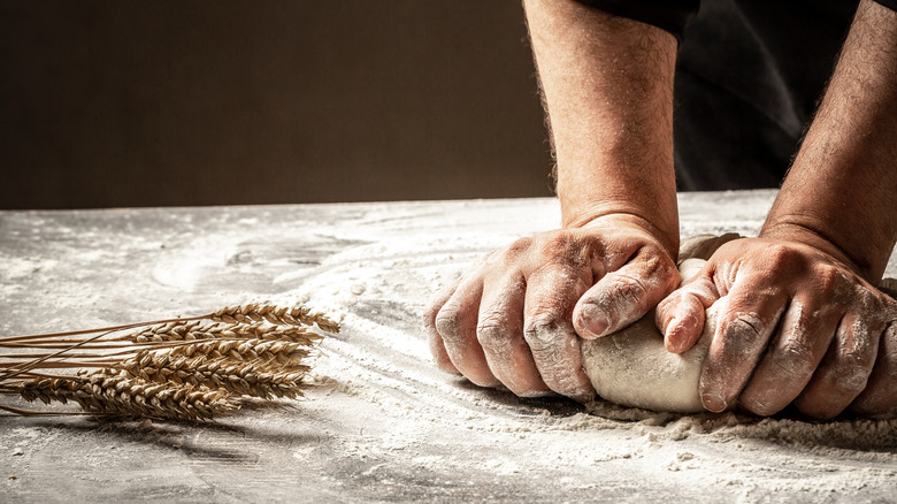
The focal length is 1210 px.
Quick check: the wheat stalk near (130, 397) wider than 3 centimetres? (Y/N)
N
Let me know the depth of the raw dough near (648, 357). Report lengths in centimeters. Digits only.
54.2
what is distance between the raw dough near (648, 357) and the wheat stalk near (130, 397)
Report lengths in centimeters. Digits only.
22.9
